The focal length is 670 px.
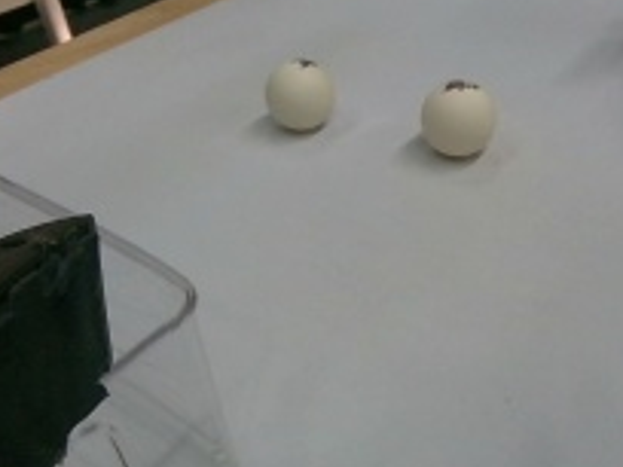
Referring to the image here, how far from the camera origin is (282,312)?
27.7cm

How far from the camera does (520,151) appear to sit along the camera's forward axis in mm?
352

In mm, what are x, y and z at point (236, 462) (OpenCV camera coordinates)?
(-24, 74, 219)

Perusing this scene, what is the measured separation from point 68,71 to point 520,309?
0.371 meters

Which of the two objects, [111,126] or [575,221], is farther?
[111,126]

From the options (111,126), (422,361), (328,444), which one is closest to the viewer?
(328,444)

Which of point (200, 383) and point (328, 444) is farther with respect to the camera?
point (328, 444)

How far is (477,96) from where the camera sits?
1.091 ft

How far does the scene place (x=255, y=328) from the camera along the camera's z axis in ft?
0.891

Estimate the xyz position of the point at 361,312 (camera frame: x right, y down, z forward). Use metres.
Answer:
(0.021, 0.032, 0.272)

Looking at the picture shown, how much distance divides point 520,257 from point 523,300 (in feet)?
0.086

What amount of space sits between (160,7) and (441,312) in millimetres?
435

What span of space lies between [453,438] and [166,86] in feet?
1.048

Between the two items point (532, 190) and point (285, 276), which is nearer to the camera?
point (285, 276)

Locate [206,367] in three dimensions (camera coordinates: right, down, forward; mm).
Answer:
(-28, 37, 186)

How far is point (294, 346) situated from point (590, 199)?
16.4 centimetres

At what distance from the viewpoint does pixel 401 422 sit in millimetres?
229

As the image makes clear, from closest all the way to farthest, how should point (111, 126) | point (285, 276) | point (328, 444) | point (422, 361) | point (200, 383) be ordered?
point (200, 383) < point (328, 444) < point (422, 361) < point (285, 276) < point (111, 126)

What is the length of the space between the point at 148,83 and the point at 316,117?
14.3cm

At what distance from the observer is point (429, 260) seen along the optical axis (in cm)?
29.2

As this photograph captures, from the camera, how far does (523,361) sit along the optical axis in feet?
0.800

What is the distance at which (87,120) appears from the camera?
427 mm

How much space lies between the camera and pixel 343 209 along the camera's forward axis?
12.90 inches
